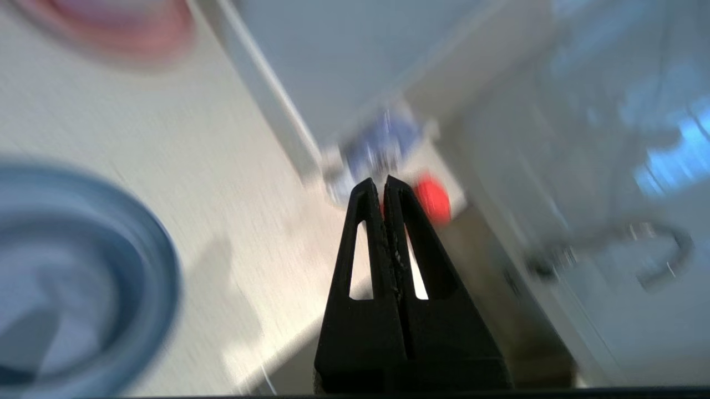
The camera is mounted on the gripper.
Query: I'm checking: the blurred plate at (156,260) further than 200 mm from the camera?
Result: Yes.
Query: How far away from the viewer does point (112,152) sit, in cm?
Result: Approx. 37.2 cm.
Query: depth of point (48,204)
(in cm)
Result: Approx. 29.1 cm.
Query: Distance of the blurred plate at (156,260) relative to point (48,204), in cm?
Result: Approx. 9.3 cm.
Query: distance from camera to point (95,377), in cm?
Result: Approx. 26.3 cm.
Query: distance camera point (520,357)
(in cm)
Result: Approx. 96.1 cm.
